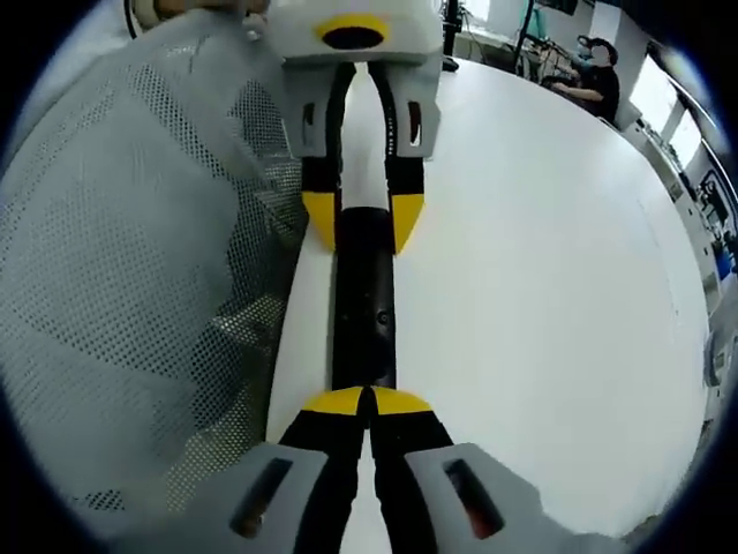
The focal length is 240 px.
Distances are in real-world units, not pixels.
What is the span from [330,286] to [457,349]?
0.098 m

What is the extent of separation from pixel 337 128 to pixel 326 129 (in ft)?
0.040

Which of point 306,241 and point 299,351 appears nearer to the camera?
point 299,351

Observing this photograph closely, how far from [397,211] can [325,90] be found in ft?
0.282

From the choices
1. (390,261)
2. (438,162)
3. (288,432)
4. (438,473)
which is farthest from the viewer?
(438,162)

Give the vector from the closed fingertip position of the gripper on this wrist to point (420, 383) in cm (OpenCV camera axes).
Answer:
(2.3, 1.2, 1.5)

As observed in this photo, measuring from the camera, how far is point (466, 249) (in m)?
0.180

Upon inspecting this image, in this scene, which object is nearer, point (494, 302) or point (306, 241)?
point (494, 302)

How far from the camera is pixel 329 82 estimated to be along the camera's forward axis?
10.1 centimetres

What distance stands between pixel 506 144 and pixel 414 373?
0.295 metres

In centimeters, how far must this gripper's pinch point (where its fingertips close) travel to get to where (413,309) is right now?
5.3

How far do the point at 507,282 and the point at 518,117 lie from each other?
1.088 ft

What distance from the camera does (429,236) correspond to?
0.186 metres

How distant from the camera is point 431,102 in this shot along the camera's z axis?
0.351ft

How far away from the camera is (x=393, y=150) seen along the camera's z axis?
12.6 cm

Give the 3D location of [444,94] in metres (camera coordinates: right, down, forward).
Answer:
(0.129, -0.302, 0.301)

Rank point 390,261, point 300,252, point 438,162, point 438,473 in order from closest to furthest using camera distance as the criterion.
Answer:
1. point 438,473
2. point 390,261
3. point 300,252
4. point 438,162

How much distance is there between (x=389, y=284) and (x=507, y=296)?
9.4 cm

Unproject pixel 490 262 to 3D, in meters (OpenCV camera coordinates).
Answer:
(0.099, -0.012, 0.175)

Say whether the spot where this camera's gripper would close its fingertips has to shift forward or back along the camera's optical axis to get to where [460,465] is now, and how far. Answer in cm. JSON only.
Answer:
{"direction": "back", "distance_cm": 7.9}

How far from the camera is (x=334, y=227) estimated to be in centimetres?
15.9

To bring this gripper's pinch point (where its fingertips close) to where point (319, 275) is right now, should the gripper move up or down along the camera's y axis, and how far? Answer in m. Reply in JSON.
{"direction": "up", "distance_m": 0.057}

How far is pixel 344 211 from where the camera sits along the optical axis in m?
0.177

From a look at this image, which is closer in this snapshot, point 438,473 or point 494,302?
point 438,473

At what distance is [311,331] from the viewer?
158mm

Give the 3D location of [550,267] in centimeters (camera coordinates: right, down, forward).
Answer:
(16.5, -0.9, 17.2)

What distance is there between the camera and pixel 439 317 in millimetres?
160
